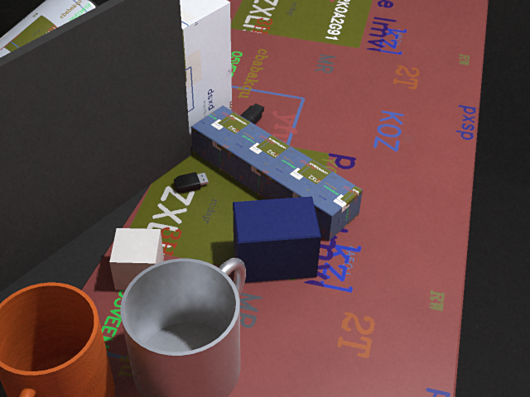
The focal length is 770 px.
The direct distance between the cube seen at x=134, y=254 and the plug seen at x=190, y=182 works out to 132 millimeters.
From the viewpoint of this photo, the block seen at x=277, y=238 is 681 millimeters away.
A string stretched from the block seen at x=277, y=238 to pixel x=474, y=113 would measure 345 millimeters.
